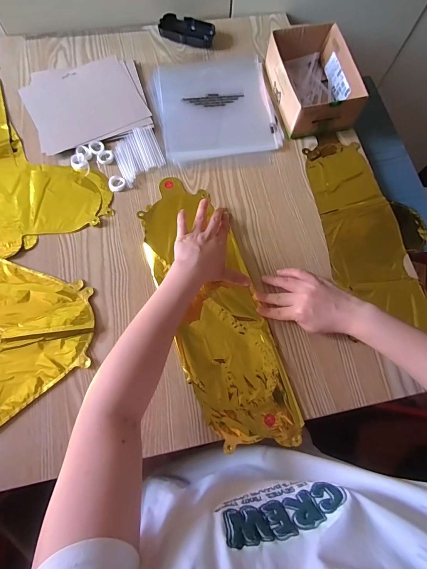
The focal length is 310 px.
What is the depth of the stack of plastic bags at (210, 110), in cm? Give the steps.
Edges: (158, 115), (271, 100)
True size ≈ 21.1 cm
Apparent size = √((271 - 158)² + (115 - 100)²) = 114 px
Depth = focal length · true size / apparent size = 310 · 21.1 / 114 = 57.4 cm
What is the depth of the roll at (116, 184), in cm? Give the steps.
Edges: (108, 184), (126, 184)
True size ≈ 3.0 cm
Apparent size = 126 - 108 = 18 px
Depth = focal length · true size / apparent size = 310 · 3.0 / 18 = 51.7 cm
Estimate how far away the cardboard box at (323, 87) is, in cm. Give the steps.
Edges: (298, 25), (330, 132)
True size ≈ 20.1 cm
Apparent size = √((330 - 298)² + (132 - 25)²) = 112 px
Depth = focal length · true size / apparent size = 310 · 20.1 / 112 = 55.6 cm
